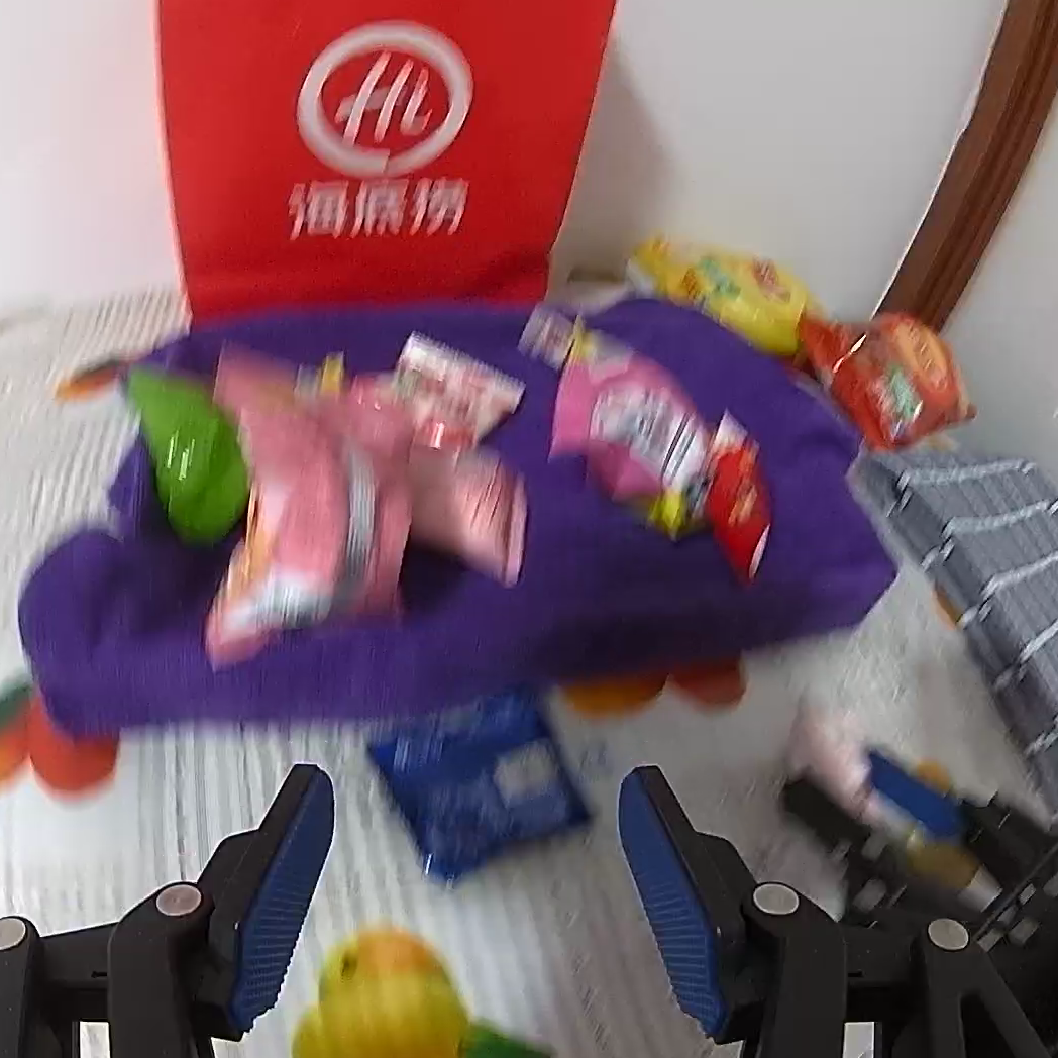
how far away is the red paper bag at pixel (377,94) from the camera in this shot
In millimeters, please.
219
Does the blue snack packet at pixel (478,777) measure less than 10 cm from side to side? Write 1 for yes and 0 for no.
1
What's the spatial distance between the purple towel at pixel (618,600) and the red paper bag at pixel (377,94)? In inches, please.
10.6
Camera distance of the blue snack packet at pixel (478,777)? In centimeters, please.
19.3
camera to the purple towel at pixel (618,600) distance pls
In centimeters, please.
21.2
